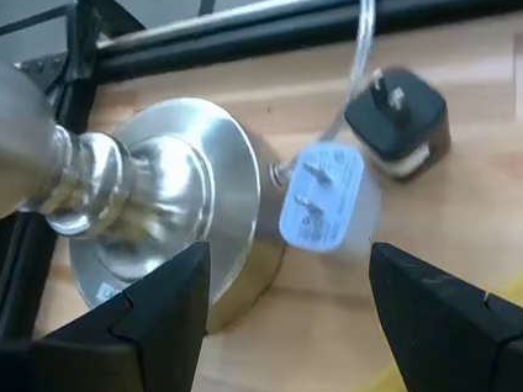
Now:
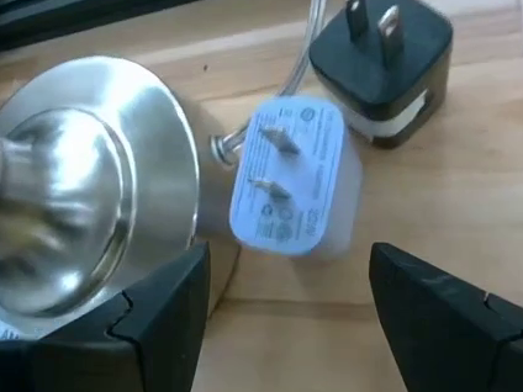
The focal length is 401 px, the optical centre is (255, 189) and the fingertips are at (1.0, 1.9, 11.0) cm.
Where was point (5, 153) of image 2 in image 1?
[135, 167]
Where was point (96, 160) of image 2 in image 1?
[188, 175]
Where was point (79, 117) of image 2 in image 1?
[175, 142]
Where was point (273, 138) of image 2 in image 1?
[313, 171]
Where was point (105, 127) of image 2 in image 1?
[194, 152]
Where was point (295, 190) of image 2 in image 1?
[326, 208]
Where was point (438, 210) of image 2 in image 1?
[437, 231]
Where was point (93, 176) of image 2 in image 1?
[186, 187]
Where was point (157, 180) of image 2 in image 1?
[229, 193]
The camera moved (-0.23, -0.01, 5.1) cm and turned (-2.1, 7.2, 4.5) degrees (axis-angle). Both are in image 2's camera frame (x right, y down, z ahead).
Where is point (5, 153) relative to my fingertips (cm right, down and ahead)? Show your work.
In image 1: (135, 167)
Lens distortion: small
Without the rotation = (135, 167) rotated by (2.1, -7.2, -4.5) degrees = (75, 163)
Shift in x = 75 − 5 = 70 px
Pixels from centre = 75 − 255 = -180 px
Depth = (focal length × move right − pixels from centre × move ahead) / shift = (401 × (-0.23) − (-180) × 5.1) / 70 = (-92.23 − (-918)) / 70 = 825.77 / 70 = 11.8 cm
Right of the camera = (x − centre x) × depth / focal length = (5 − 255) × 11.8 / 401 = -7.4 cm
Down from the camera = (y − centre y) × depth / focal length = (153 − 189) × 11.8 / 401 = -1.1 cm
Offset = (right, down, depth) − fingertips = (-7.4, -1.1, 11.8) − (1.0, 1.9, 11.0) = (-8.4, -3.0, 0.8) cm
Between the fingers? no
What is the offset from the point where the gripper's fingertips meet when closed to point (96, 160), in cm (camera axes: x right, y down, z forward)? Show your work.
In image 1: (188, 175)
Lens distortion: small
Without the rotation = (188, 175) rotated by (2.1, -7.2, -4.5) degrees = (133, 167)
Shift in x = 133 − 96 = 37 px
Pixels from centre = 133 − 255 = -122 px
Depth = (focal length × move right − pixels from centre × move ahead) / shift = (401 × (-0.23) − (-122) × 5.1) / 37 = (-92.23 − (-622.2)) / 37 = 529.97 / 37 = 14.3 cm
Right of the camera = (x − centre x) × depth / focal length = (96 − 255) × 14.3 / 401 = -5.7 cm
Down from the camera = (y − centre y) × depth / focal length = (160 − 189) × 14.3 / 401 = -1.0 cm
Offset = (right, down, depth) − fingertips = (-5.7, -1.0, 14.3) − (1.0, 1.9, 11.0) = (-6.7, -2.9, 3.3) cm
Between the fingers? no
